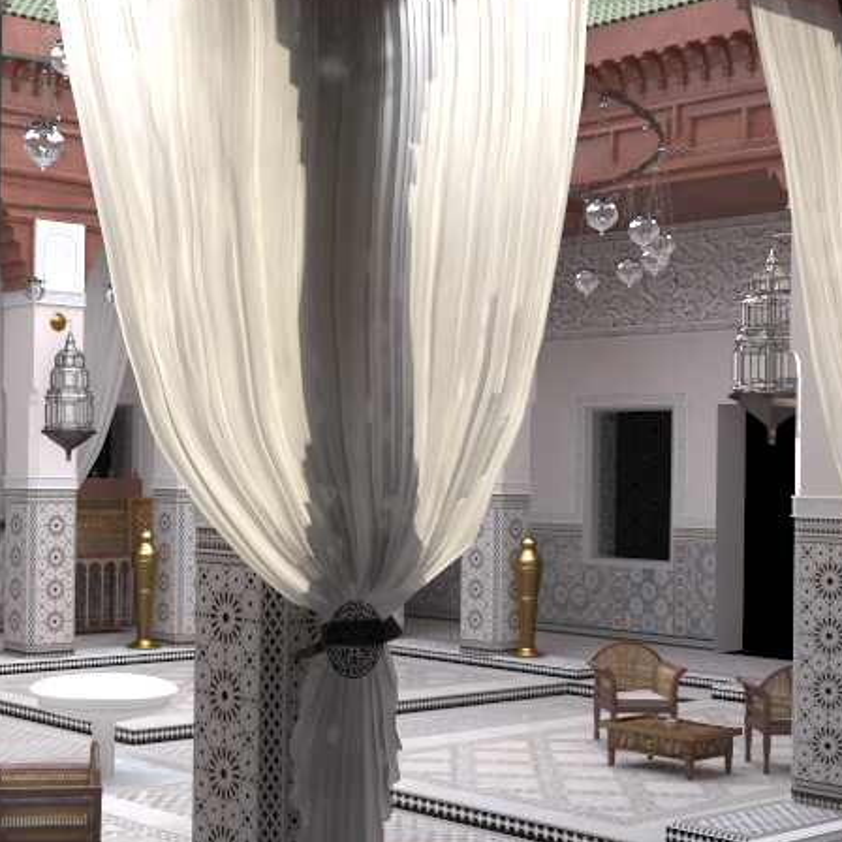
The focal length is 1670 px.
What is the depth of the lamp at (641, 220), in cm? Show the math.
Edge pixels: (643, 127), (652, 239)
Physical size ≈ 29.5 cm
Apparent size = √((652 - 643)² + (239 - 127)²) = 112 px
Depth = focal length · physical size / apparent size = 1670 · 29.5 / 112 = 439.9 cm
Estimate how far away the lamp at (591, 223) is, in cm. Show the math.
Edge pixels: (601, 193), (581, 295)
Physical size ≈ 34.9 cm
Apparent size = √((601 - 581)² + (295 - 193)²) = 104 px
Depth = focal length · physical size / apparent size = 1670 · 34.9 / 104 = 560.4 cm
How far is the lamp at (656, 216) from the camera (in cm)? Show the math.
Edge pixels: (660, 150), (659, 274)
Physical size ≈ 37.1 cm
Apparent size = √((660 - 659)² + (274 - 150)²) = 124 px
Depth = focal length · physical size / apparent size = 1670 · 37.1 / 124 = 499.7 cm
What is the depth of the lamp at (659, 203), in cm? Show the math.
Edge pixels: (661, 149), (660, 273)
Physical size ≈ 34.8 cm
Apparent size = √((661 - 660)² + (273 - 149)²) = 124 px
Depth = focal length · physical size / apparent size = 1670 · 34.8 / 124 = 468.7 cm
